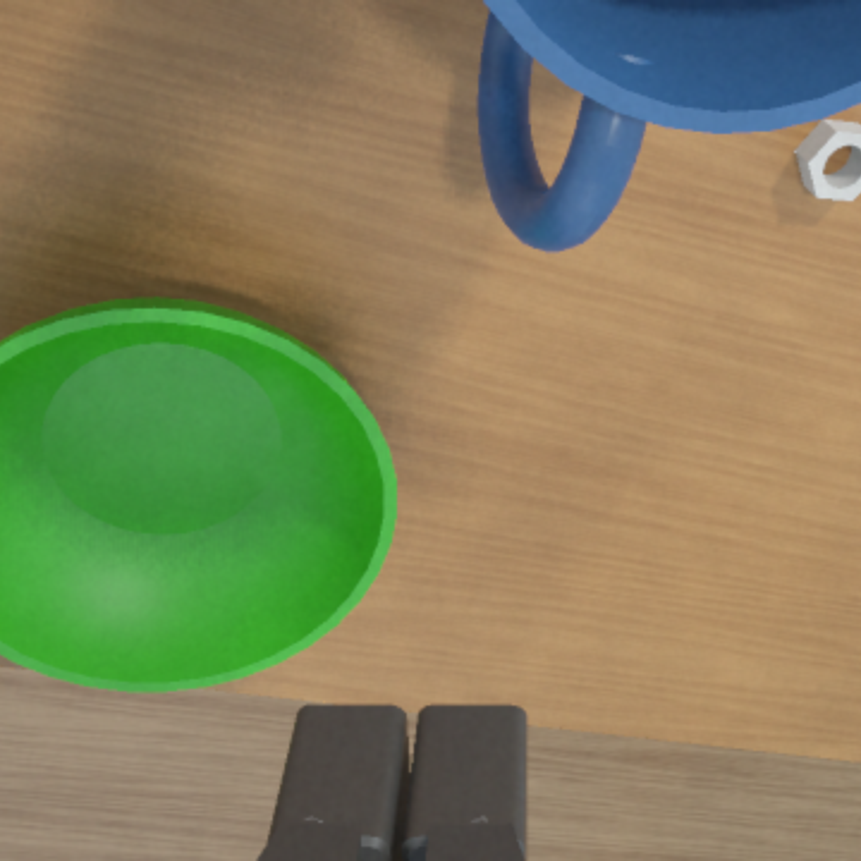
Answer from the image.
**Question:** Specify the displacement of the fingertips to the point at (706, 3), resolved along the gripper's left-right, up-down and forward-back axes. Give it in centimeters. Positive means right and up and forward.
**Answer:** [+3.7, +3.2, +13.7]

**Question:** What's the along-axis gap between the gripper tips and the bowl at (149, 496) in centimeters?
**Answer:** 17.8

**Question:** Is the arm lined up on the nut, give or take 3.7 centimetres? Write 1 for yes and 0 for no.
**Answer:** 0

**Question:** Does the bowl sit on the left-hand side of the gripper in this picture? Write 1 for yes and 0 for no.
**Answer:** 1

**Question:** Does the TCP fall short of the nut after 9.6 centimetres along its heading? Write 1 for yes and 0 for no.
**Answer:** 1

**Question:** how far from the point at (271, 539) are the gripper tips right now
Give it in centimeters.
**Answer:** 21.5

